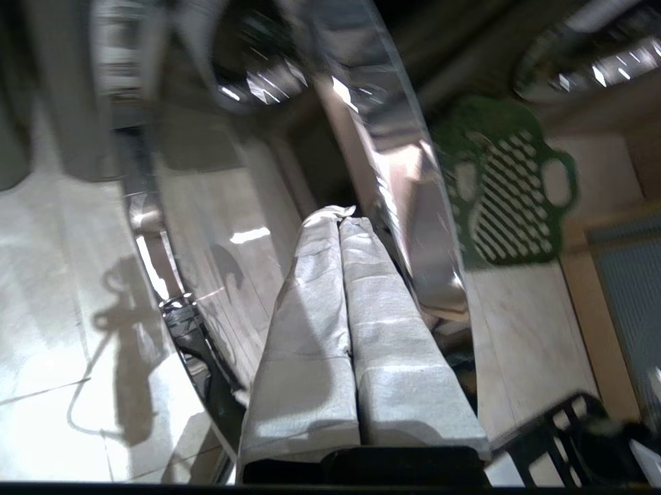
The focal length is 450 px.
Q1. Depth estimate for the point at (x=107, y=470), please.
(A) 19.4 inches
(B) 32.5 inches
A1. B

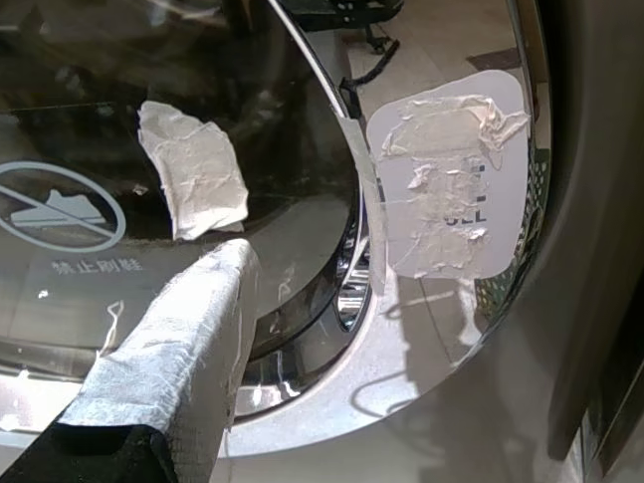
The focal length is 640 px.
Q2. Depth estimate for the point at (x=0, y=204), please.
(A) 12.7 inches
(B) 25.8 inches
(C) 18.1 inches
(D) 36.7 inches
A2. A

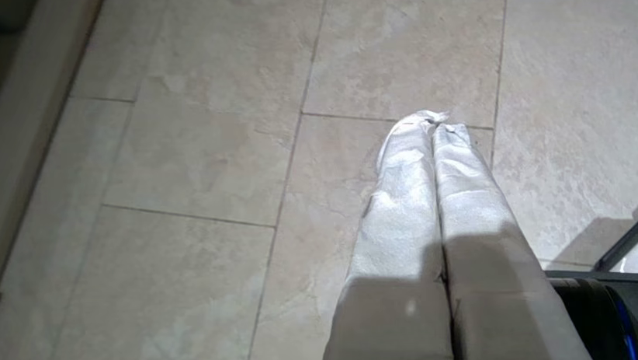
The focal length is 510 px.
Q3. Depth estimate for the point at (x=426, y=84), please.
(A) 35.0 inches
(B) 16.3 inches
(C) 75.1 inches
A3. A

